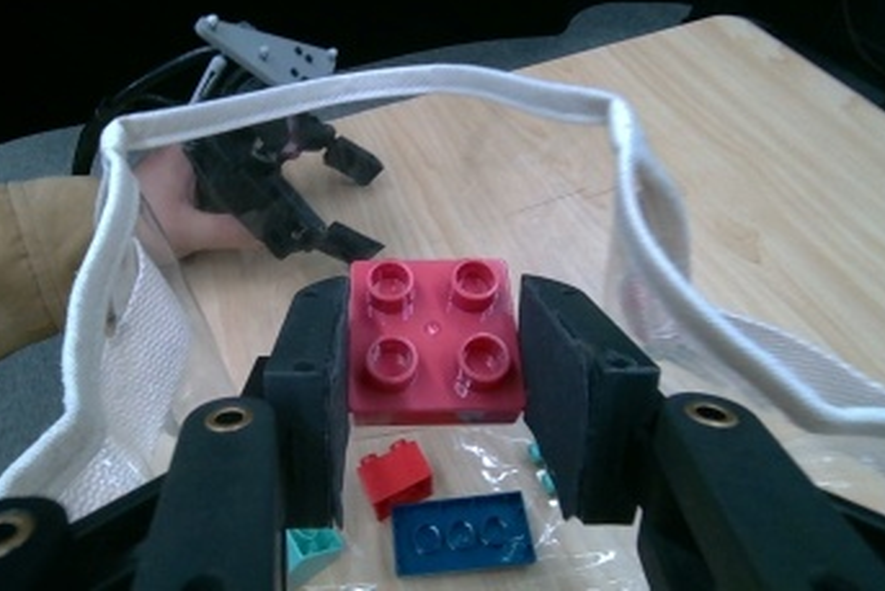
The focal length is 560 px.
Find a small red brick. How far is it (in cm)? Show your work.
Pixel: (393, 473)
Edge pixels: (365, 492), (430, 462)
Size in pixels = √((430 − 365)² + (492 − 462)²) = 72 px
Actual size ≈ 3.4 cm
Depth = focal length × actual size ÷ size in pixels = 560 × 3.4 ÷ 72 = 26.4 cm
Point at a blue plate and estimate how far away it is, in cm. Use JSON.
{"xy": [457, 535], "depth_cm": 26.2}
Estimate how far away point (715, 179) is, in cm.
39.7
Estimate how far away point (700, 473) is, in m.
0.06
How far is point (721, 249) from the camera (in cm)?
36.1
